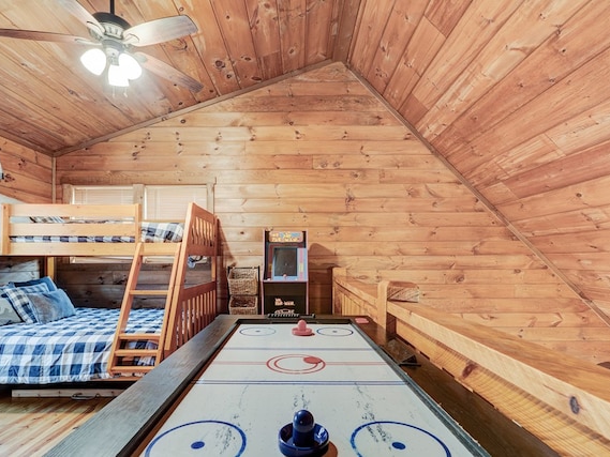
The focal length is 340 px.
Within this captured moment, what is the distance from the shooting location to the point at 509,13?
1806 millimetres

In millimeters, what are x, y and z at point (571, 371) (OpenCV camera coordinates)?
(381, 205, 501)

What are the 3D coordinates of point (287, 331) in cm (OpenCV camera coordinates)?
(-7, 42, 138)

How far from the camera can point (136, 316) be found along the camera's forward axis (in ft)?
9.70

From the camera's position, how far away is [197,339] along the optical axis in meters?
1.17

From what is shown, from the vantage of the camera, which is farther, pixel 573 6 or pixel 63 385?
pixel 63 385

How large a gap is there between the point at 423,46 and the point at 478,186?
1.56 meters

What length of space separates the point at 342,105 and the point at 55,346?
10.6 feet

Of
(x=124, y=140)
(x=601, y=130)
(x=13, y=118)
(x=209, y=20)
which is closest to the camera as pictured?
(x=601, y=130)

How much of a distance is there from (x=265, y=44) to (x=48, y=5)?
4.97 feet

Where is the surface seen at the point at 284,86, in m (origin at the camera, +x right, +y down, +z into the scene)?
(-0.22, -1.50, 3.55)

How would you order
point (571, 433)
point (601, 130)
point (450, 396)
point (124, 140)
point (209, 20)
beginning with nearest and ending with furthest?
point (571, 433)
point (450, 396)
point (601, 130)
point (209, 20)
point (124, 140)

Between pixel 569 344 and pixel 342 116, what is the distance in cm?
322

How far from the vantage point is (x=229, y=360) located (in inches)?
38.9

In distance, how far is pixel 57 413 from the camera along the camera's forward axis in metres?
2.25

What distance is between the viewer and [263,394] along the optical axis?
745mm

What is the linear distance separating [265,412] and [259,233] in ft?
9.37

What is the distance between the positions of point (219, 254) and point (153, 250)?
3.21ft

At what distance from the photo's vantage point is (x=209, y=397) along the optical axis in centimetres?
73

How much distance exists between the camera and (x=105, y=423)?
58cm

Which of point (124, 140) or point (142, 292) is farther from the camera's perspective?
point (124, 140)

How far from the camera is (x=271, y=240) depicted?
3.20 metres

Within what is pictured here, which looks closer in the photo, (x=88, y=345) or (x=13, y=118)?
(x=88, y=345)
